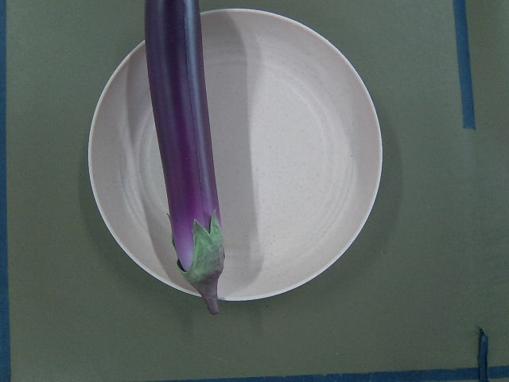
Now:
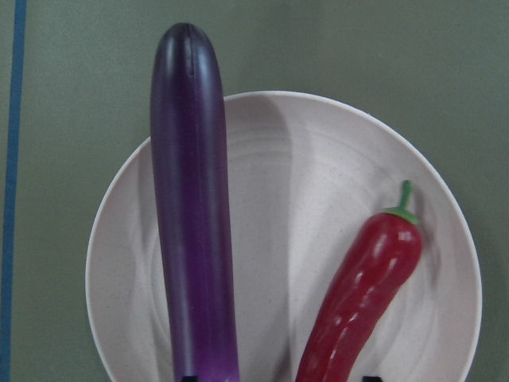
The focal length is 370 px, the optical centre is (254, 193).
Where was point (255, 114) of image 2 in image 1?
[218, 30]
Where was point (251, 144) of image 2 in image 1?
[215, 56]
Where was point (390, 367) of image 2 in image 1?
[327, 207]
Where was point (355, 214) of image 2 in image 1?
[295, 103]
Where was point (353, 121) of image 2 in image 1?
[290, 30]
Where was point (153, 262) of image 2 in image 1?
[140, 153]
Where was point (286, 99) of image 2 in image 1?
[242, 16]
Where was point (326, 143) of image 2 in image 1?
[271, 52]
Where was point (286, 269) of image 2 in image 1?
[248, 148]
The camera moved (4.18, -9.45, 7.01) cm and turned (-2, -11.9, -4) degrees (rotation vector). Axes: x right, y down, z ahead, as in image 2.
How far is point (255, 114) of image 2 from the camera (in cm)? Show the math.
Same point in image 1: (218, 30)
Lens distortion: small
Without the rotation = (218, 30) rotated by (2, 11.9, 4) degrees = (307, 14)
Shift in y = 14 − 114 = -100 px
Pixels from centre = 14 − 193 = -179 px
Depth = (focal length × move down − pixels from centre × move ahead) ÷ shift = (370 × (-9.45) − (-179) × 7.01) ÷ (-100) = (-3496.5 − (-1254.79)) ÷ (-100) = -2241.71 ÷ (-100) = 22.4 cm
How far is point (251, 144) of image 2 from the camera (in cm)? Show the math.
Same point in image 1: (215, 56)
Lens distortion: small
Without the rotation = (215, 56) rotated by (2, 11.9, 4) degrees = (302, 41)
Shift in y = 41 − 144 = -103 px
Pixels from centre = 41 − 193 = -152 px
Depth = (focal length × move down − pixels from centre × move ahead) ÷ shift = (370 × (-9.45) − (-152) × 7.01) ÷ (-103) = (-3496.5 − (-1065.52)) ÷ (-103) = -2430.98 ÷ (-103) = 23.6 cm
